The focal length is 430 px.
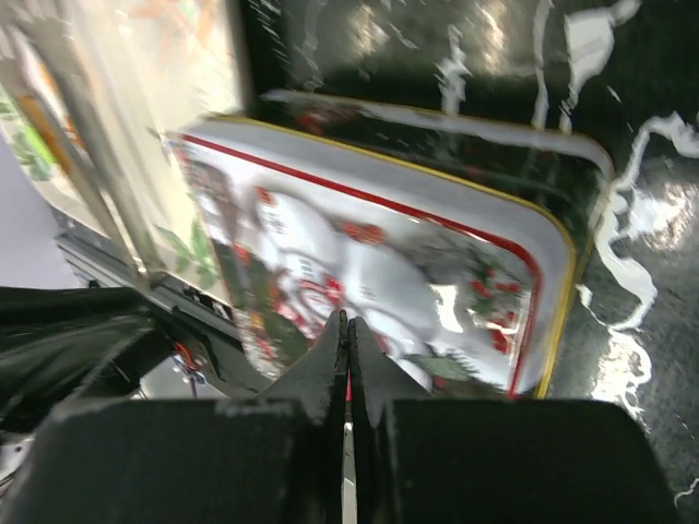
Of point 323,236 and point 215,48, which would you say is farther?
point 215,48

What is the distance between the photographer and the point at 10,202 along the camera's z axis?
618 millimetres

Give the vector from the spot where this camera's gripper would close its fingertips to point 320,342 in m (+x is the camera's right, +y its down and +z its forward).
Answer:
(-0.007, 0.000, -0.038)

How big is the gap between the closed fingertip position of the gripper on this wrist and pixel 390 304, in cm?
2.0

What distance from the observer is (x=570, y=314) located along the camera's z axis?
7.46 inches

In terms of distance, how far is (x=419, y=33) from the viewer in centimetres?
16.4

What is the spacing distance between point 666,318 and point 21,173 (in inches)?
30.41

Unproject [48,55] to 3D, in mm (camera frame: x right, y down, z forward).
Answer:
(-207, -143, 286)

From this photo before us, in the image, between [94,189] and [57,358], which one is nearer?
[57,358]

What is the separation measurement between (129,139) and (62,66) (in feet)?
0.20

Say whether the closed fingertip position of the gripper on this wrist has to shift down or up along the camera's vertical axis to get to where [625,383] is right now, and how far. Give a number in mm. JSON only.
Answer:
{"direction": "down", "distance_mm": 33}

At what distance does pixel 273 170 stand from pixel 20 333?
0.14 metres

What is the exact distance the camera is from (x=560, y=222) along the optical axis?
0.11 m

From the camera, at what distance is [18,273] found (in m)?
0.66

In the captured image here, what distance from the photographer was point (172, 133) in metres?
0.30

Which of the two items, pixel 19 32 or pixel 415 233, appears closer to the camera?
pixel 415 233

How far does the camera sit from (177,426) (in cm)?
3.3

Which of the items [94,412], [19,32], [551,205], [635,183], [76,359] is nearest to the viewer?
[94,412]

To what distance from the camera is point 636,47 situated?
0.418 feet

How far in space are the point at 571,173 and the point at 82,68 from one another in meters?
0.34

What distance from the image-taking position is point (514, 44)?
0.15 m

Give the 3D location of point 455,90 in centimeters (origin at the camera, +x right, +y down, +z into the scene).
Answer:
(4.0, -6.9, 16.7)

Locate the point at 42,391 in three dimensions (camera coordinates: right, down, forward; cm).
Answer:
(-15.3, 6.1, 20.7)

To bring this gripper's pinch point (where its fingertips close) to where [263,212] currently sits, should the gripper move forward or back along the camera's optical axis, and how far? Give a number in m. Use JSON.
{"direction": "forward", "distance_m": 0.024}

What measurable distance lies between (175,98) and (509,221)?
242 millimetres

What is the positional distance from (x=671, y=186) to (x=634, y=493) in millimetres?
147

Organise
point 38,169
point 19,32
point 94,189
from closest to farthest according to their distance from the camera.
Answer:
point 19,32
point 94,189
point 38,169
